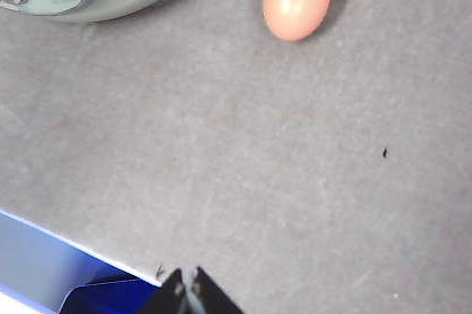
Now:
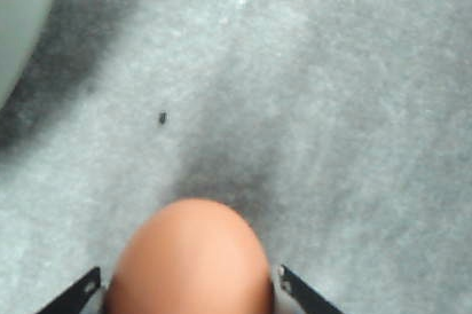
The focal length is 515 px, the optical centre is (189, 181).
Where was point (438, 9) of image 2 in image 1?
out of view
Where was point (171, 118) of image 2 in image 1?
out of view
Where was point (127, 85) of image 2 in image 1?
out of view
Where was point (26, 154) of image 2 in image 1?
out of view
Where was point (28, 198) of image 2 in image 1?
out of view
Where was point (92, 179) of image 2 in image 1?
out of view
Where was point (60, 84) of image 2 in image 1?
out of view
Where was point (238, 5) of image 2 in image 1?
out of view
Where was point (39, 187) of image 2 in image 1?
out of view
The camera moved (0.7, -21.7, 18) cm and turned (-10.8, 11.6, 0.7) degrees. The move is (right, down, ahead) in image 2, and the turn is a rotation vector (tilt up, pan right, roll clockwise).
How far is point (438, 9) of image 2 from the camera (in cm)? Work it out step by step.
In image 1: out of view, so can't triangulate
Depth ~ 15.3 cm
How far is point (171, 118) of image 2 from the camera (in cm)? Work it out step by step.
In image 1: out of view, so can't triangulate
Depth ~ 15.9 cm
